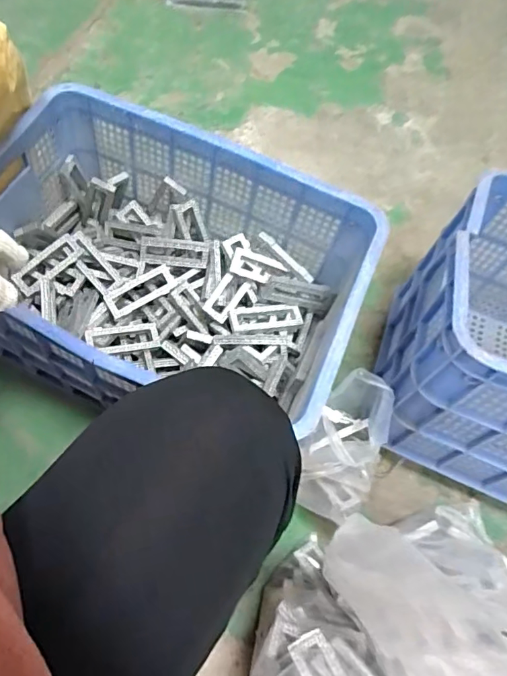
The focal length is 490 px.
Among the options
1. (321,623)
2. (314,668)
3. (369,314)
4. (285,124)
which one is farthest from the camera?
(285,124)

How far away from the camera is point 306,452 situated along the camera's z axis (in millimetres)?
715

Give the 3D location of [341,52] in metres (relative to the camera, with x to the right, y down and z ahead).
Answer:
(0.212, -0.746, 1.265)

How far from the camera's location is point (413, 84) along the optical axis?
4.072 ft

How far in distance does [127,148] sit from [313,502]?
0.598 m

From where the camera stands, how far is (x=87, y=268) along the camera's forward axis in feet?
2.505

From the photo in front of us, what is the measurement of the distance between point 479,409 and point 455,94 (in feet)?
3.106

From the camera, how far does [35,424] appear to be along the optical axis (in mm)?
736

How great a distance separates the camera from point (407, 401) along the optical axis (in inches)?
27.03

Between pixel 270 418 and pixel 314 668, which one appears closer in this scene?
pixel 270 418

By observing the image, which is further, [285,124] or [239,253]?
[285,124]

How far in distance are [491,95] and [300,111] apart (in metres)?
0.507

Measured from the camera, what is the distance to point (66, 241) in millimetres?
742

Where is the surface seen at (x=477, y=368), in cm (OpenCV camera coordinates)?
(23.6, 3.1, 57.2)

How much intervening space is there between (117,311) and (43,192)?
0.223m

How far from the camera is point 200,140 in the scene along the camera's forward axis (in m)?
0.675

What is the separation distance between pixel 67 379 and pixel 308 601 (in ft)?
1.412

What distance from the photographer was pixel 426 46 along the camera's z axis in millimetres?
1305

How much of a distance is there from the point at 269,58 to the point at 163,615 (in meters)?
1.258

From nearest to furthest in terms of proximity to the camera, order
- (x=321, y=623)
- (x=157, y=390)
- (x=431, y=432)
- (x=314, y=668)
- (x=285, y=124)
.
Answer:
(x=157, y=390) < (x=314, y=668) < (x=321, y=623) < (x=431, y=432) < (x=285, y=124)

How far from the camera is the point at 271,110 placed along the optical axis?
1117 mm

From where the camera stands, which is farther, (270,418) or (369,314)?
(369,314)

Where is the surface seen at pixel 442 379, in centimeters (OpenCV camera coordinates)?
(21.6, 4.6, 61.9)
